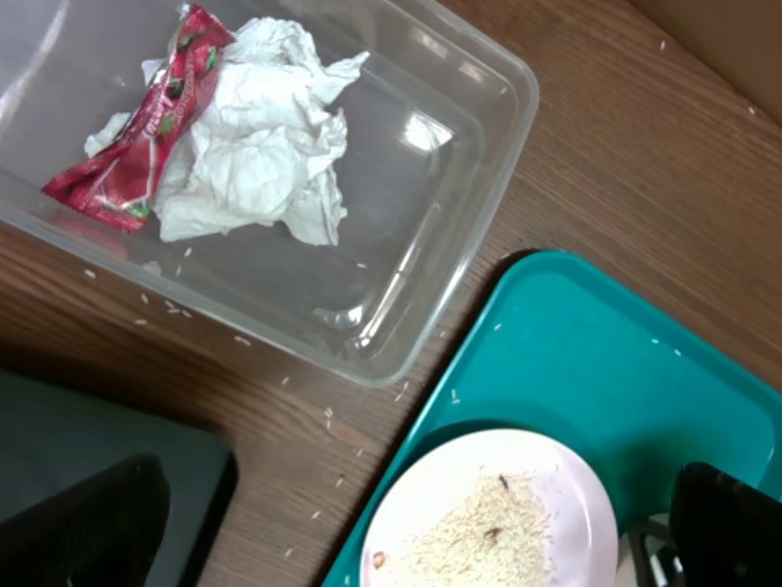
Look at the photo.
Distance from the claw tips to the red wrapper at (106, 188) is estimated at 0.279m.
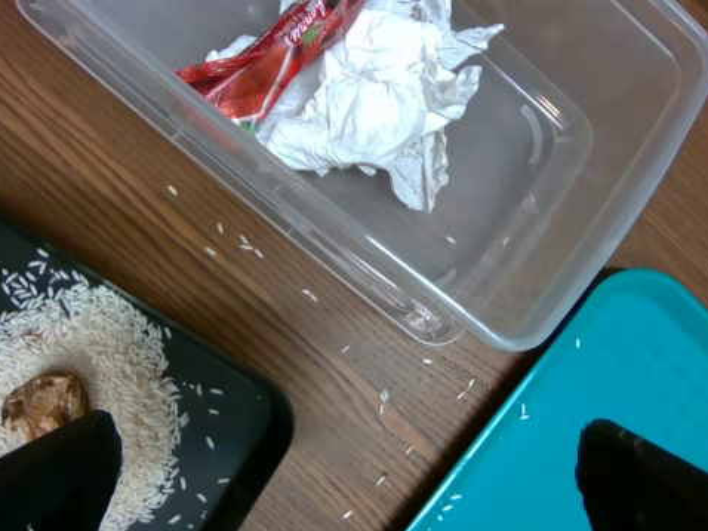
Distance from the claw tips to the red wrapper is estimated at 0.209m.
